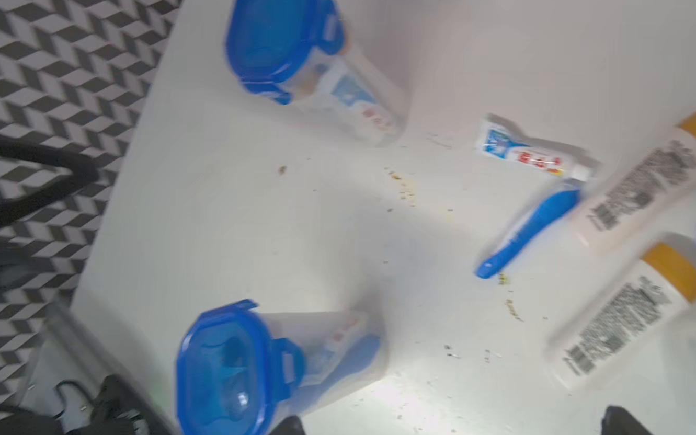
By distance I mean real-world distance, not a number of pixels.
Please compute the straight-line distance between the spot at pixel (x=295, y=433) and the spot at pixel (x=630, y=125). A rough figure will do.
About 0.30 metres, straight-line.
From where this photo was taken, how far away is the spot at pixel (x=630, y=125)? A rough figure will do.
0.24 metres or so.
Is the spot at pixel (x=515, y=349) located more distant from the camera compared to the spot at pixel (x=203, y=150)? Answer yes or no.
no
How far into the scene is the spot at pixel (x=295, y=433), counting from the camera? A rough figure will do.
The spot at pixel (x=295, y=433) sits about 0.09 metres away.
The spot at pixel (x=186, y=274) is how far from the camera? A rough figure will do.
About 0.51 metres.
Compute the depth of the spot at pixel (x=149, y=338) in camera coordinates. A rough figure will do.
Roughly 0.53 metres.
